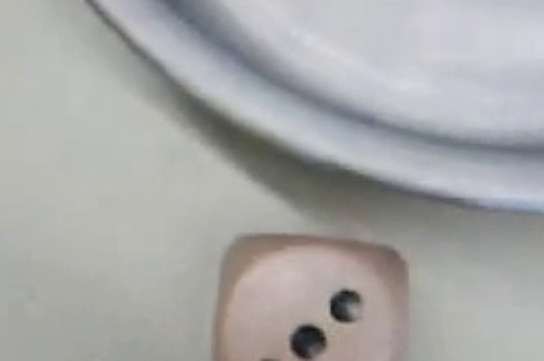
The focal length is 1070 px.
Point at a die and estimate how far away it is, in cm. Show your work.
Position in the image: (312, 305)
Endpoints: (213, 331), (402, 341)
Apparent size = sqrt((402 - 213)^2 + (341 - 331)^2) = 189 px
Actual size: about 2.9 cm
Depth = focal length * actual size / apparent size = 1070 * 2.9 / 189 = 16.4 cm
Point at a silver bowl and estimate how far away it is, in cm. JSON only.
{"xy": [534, 11], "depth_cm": 18.7}
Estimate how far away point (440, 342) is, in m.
0.191
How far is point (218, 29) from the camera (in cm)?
19.3
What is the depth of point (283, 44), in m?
0.193
